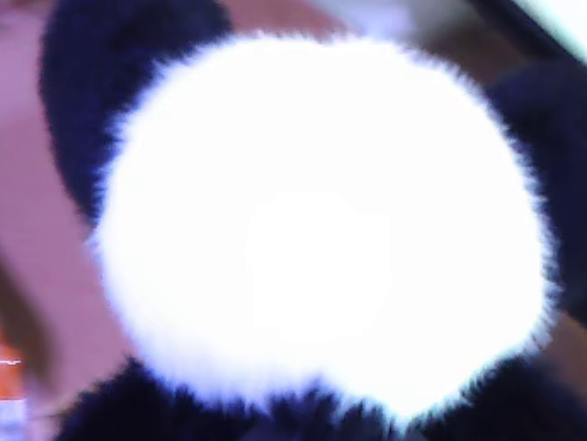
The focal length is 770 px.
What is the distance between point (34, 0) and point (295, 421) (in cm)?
43.3

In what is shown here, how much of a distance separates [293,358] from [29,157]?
363 mm

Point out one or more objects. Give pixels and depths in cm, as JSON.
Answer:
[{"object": "panda toy", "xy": [325, 227], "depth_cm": 10.0}]

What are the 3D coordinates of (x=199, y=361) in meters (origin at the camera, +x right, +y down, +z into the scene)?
(-0.013, 0.019, 0.106)

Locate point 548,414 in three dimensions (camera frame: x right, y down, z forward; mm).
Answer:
(44, 33, 131)

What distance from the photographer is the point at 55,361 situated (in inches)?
14.43

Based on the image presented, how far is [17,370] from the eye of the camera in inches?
14.26

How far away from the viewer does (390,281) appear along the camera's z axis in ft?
0.326

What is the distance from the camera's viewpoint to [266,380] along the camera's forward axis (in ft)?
0.330

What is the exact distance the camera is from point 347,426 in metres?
0.102

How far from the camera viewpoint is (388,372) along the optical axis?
9.9 cm

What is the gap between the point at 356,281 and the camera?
9.9 centimetres

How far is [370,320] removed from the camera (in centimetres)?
9.9

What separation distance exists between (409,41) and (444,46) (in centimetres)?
2.5
